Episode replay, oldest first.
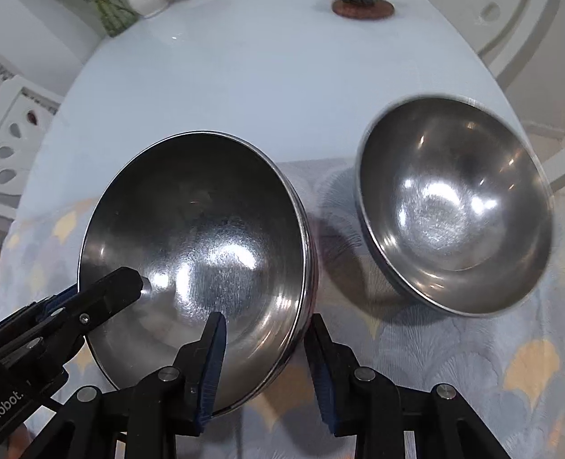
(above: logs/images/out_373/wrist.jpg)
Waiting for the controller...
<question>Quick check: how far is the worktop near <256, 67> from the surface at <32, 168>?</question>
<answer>Looks like 0.491 meters.</answer>
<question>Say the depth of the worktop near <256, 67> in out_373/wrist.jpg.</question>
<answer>The worktop near <256, 67> in out_373/wrist.jpg sits about 0.276 meters away.</answer>
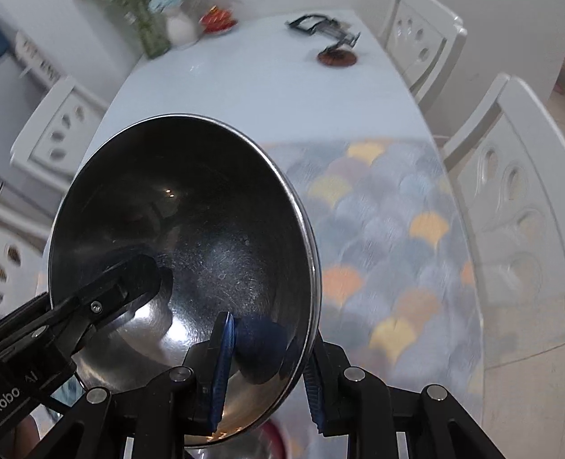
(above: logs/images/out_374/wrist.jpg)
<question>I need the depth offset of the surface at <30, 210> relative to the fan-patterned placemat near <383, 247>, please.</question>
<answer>0.244 meters behind.</answer>
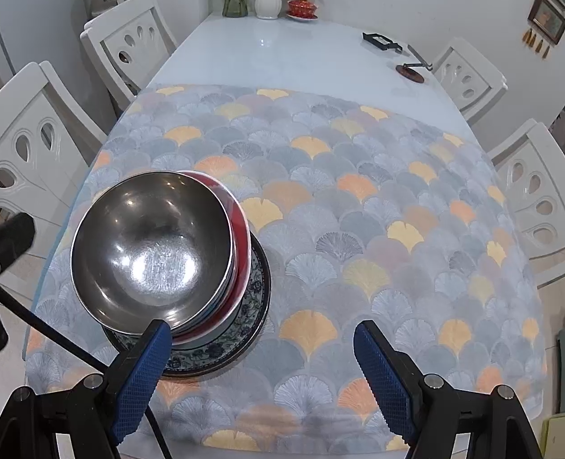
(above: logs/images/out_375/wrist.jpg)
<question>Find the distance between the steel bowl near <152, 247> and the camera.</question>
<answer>0.200 meters or so.</answer>
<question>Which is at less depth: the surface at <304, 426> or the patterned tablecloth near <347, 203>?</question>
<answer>The surface at <304, 426>, it seems.</answer>
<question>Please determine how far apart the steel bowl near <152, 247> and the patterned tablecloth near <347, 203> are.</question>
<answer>Looks like 0.244 meters.</answer>
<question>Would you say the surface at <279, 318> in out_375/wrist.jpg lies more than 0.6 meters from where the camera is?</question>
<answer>no</answer>
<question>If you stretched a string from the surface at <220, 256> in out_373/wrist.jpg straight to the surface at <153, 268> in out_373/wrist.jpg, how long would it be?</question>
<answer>Approximately 0.041 meters.</answer>
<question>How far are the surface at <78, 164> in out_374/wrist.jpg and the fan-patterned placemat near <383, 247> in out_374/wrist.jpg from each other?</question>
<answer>Somewhere around 0.804 meters.</answer>
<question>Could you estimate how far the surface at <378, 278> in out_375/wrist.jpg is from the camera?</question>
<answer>Maybe 0.301 meters.</answer>
